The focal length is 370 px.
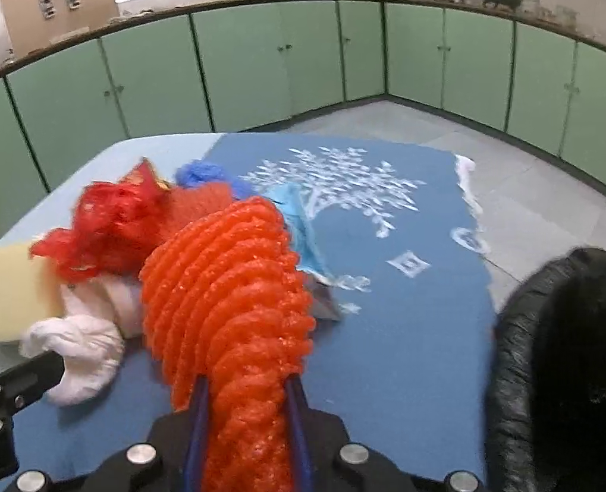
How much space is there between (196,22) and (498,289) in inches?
63.81

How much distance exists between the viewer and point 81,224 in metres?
0.19

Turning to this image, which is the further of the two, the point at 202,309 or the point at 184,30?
the point at 184,30

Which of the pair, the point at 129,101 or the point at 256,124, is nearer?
the point at 129,101

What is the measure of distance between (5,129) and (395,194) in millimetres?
1515

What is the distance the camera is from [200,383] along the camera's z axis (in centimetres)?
9.4

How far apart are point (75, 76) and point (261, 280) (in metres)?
1.60

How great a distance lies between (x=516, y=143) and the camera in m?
1.79

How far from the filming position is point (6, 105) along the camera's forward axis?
1.02 m

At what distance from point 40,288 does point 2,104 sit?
4.658 ft

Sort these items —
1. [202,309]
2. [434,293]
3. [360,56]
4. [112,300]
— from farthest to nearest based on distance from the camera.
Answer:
[360,56] > [434,293] > [112,300] > [202,309]

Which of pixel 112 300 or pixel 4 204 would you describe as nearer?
pixel 112 300

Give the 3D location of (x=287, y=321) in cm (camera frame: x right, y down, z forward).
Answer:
(-0.4, 2.2, 10.5)

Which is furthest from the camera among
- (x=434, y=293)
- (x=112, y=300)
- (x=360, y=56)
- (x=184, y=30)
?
(x=360, y=56)

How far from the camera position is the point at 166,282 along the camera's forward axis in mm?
120

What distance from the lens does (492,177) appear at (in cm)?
148.9

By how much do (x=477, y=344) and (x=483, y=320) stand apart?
0.074ft

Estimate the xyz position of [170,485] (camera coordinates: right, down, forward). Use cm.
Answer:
(-2.6, 4.9, 5.9)

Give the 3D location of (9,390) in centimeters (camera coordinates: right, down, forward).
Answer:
(-11.5, 5.4, 10.0)

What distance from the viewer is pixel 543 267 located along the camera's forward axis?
0.830 ft

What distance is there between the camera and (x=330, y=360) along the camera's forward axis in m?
0.21

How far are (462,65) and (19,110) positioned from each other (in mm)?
2276

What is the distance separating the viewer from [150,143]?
0.54 m
